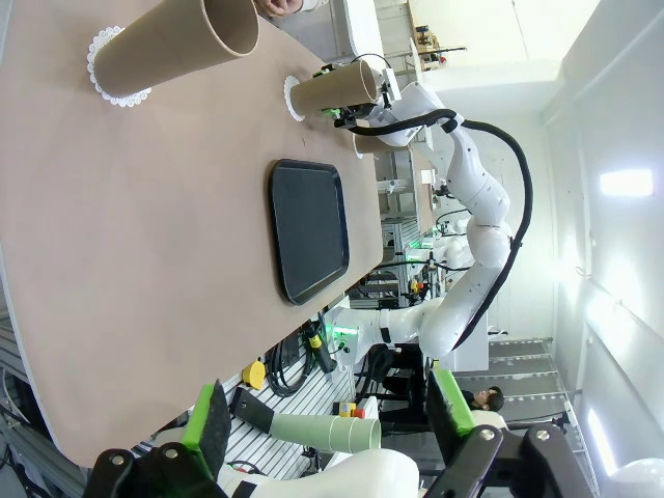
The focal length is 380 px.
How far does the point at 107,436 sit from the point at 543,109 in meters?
5.900

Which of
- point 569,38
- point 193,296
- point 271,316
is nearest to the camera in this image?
point 193,296

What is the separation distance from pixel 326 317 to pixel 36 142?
3.265 feet

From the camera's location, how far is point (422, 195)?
2.688 meters

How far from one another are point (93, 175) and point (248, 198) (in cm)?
27.7

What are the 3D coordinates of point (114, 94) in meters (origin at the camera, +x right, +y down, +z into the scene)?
(-0.224, -0.162, 0.317)

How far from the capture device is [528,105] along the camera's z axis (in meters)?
4.468

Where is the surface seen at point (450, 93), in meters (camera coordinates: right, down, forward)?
(1.381, -1.864, 4.005)

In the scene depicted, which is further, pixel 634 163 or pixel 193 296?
pixel 634 163

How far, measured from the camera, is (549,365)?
4878 mm

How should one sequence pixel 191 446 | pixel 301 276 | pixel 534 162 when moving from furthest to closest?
1. pixel 534 162
2. pixel 301 276
3. pixel 191 446

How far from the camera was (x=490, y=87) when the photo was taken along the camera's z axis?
383.6 centimetres

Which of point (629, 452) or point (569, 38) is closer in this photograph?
point (629, 452)

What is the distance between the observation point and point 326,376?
3.751 feet

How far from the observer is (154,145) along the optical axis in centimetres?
38.2

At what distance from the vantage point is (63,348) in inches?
10.49

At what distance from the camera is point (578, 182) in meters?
3.971

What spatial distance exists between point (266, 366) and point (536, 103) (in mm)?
5168

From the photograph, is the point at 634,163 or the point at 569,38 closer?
the point at 634,163

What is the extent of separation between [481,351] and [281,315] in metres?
2.323

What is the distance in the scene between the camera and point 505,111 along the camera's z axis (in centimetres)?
470.0

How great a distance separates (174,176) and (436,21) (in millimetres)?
5179

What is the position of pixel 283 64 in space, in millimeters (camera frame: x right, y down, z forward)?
(-98, -374, 682)
